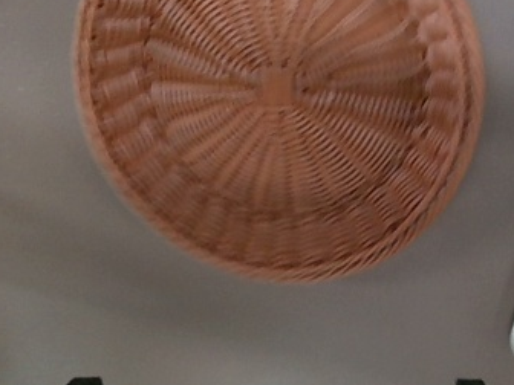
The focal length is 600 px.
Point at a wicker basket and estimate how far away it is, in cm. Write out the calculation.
Position in the image: (282, 69)
Edge pixels: (77, 74), (482, 74)
Apparent size = 482 - 77 = 405 px
Real size: about 28.7 cm
Depth = focal length * real size / apparent size = 600 * 28.7 / 405 = 42.5 cm
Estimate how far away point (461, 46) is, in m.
0.378
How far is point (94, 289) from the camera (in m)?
0.574
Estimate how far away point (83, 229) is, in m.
0.550
